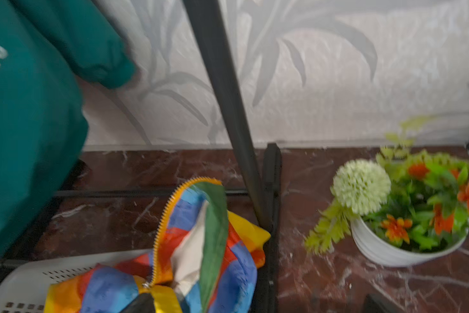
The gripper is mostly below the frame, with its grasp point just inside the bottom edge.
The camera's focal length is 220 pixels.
offset from gripper axis to the teal jacket:
276 mm left, 119 mm up.
the teal jacket depth along approach from the fingertips:
247 mm.
